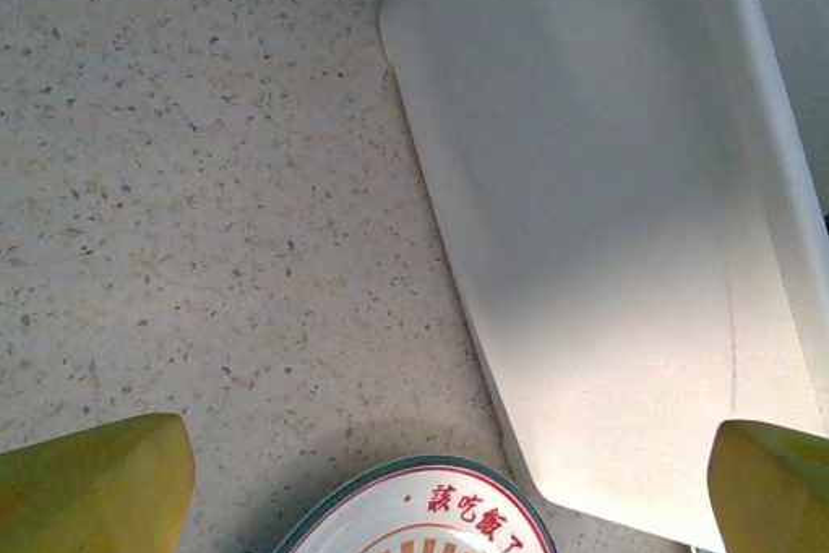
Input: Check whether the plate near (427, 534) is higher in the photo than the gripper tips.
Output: no
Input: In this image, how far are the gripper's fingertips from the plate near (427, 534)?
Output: 8.3in
